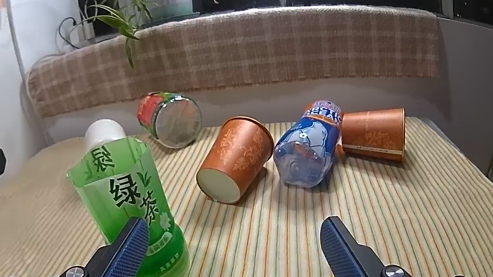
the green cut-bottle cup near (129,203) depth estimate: 15 centimetres
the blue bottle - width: 6 centimetres
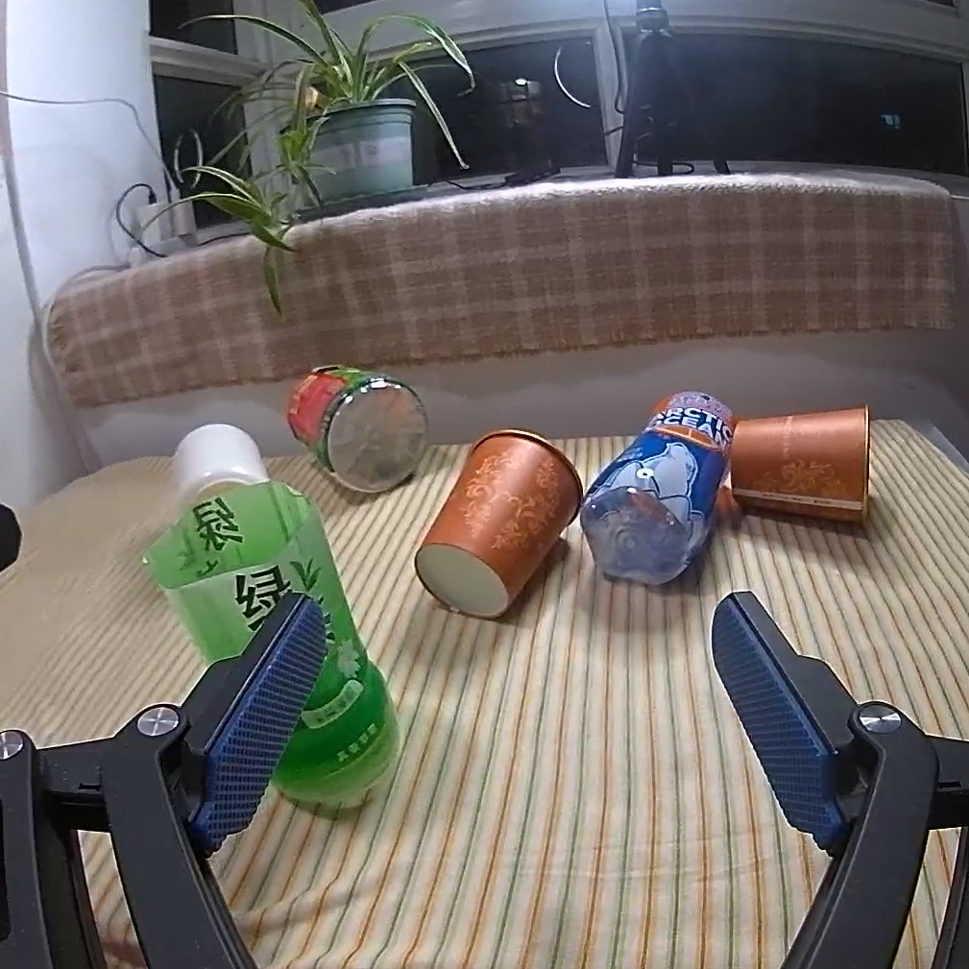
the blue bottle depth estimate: 28 centimetres
